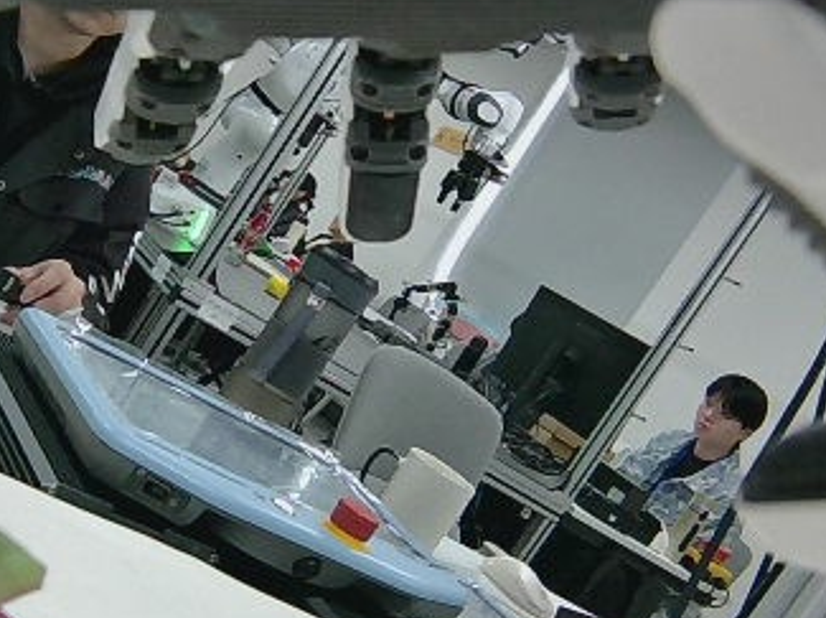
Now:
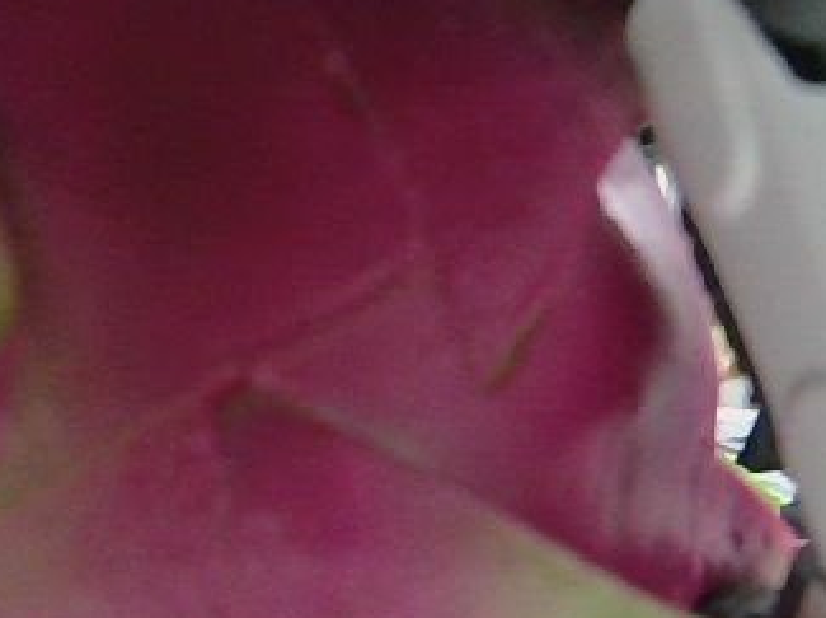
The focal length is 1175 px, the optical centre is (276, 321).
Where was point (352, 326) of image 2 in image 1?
out of view
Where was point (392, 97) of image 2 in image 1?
out of view
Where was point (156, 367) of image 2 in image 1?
out of view
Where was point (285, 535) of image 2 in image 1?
out of view
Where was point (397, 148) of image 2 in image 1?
out of view
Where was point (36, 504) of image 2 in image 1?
out of view
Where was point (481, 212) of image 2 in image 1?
out of view
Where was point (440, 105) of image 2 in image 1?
out of view
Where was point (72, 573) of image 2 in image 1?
out of view
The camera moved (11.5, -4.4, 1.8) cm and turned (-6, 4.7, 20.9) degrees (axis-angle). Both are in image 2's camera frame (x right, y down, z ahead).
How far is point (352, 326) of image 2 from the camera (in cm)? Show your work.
Same point in image 1: out of view, so can't triangulate
Depth by eye: about 9.2 cm
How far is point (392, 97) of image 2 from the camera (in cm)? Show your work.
Same point in image 1: out of view, so can't triangulate
Depth by eye: about 9.2 cm
